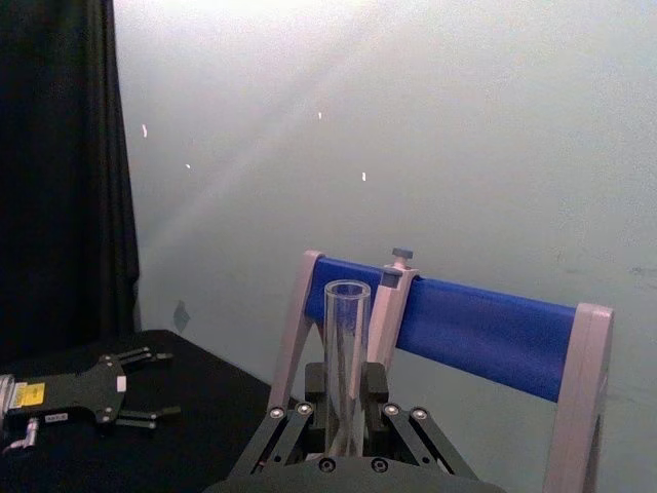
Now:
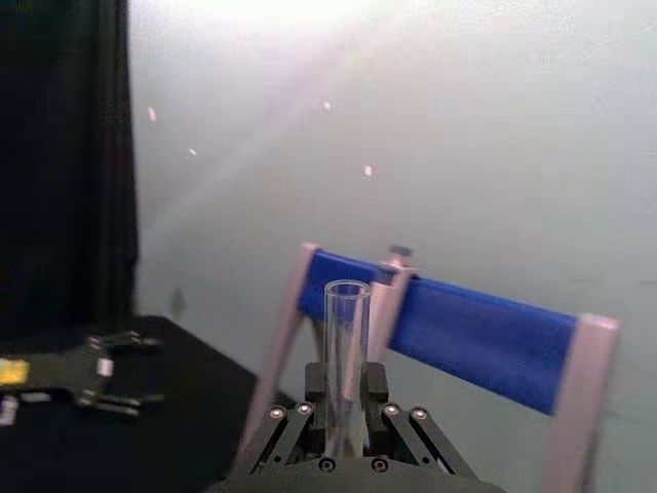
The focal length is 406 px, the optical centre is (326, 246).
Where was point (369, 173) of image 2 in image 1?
[365, 178]
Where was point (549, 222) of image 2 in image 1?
[542, 217]
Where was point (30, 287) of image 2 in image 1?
[34, 308]
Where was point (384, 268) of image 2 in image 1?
[388, 271]
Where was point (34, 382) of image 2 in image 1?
[54, 403]
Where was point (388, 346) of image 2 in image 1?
[395, 346]
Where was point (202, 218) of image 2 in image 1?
[202, 230]
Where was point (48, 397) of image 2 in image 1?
[66, 417]
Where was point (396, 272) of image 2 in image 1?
[400, 274]
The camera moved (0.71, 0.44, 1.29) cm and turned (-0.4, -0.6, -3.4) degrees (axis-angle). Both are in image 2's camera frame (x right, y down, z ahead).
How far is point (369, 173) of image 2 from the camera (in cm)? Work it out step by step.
Same point in image 1: (365, 178)
Lens distortion: small
Without the rotation = (365, 178) rotated by (0.4, 0.6, 3.4) degrees = (373, 178)
Disparity in y = 178 - 173 = 5 px, too small to triangulate
Estimated depth: about 51.1 cm
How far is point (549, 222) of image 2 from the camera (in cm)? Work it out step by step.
Same point in image 1: (542, 217)
Lens distortion: small
Without the rotation = (542, 217) rotated by (0.4, 0.6, 3.4) degrees = (549, 227)
Disparity in y = 227 - 222 = 5 px, too small to triangulate
Estimated depth: about 37.5 cm
